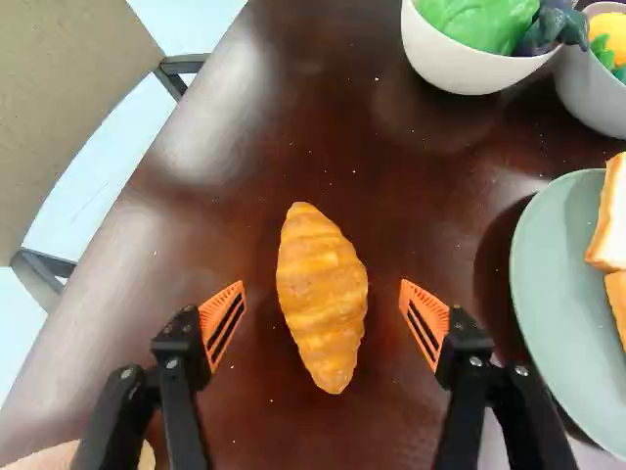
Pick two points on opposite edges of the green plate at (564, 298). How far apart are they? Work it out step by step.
Actual size ~ 20.1 cm
Endpoints: (551, 182), (580, 427)
Size in the image = sqrt((580 - 551)**2 + (427 - 182)**2) = 247 px
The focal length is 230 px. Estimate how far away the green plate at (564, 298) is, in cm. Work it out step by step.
Depth = focal length * actual size / size in the image = 230 * 20.1 / 247 = 18.7 cm
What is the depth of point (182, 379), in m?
0.102
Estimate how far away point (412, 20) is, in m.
0.219
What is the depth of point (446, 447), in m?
0.080
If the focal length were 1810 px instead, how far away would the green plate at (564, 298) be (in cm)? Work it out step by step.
Depth = focal length * actual size / size in the image = 1810 * 20.1 / 247 = 147.3 cm
